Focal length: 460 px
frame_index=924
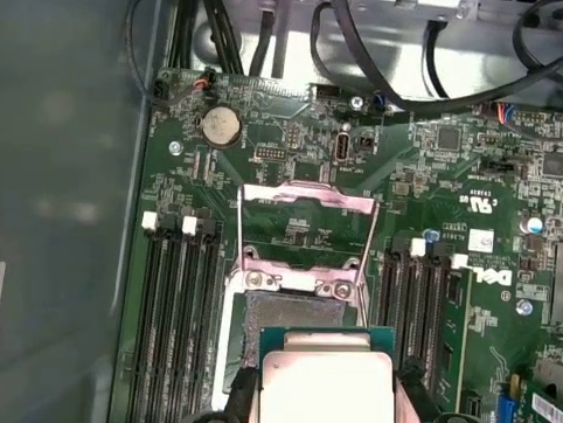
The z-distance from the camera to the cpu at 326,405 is 150 millimeters.
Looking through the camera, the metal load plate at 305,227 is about 249 millimeters away.
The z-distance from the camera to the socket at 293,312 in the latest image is 244 millimeters.
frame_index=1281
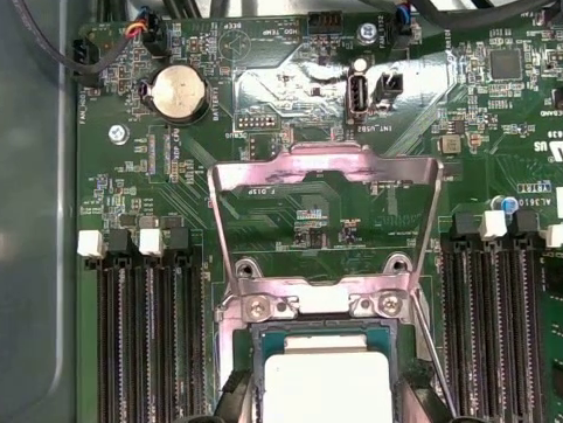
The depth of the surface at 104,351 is 171 millimeters.
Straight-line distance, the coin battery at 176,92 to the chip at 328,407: 124 millimeters.
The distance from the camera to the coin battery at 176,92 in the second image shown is 170 millimeters.
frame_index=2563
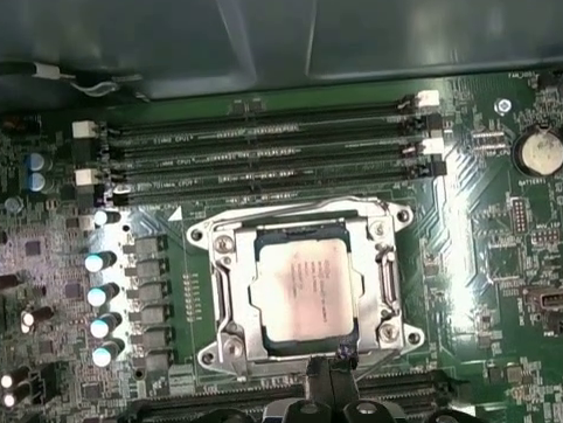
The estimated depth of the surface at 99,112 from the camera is 217 millimeters.
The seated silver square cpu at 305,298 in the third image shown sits 207 millimeters from the camera.
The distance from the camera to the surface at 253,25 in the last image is 145 millimeters.
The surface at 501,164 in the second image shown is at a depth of 170 millimeters.
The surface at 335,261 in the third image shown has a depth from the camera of 206 millimeters.
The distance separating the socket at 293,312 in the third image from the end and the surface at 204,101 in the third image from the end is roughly 123 millimeters.
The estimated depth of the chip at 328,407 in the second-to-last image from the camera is 161 millimeters.
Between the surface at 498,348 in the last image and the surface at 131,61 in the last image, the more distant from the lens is the surface at 498,348 in the last image.
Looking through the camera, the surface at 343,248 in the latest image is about 205 millimeters away.
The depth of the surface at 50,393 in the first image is 192 millimeters.
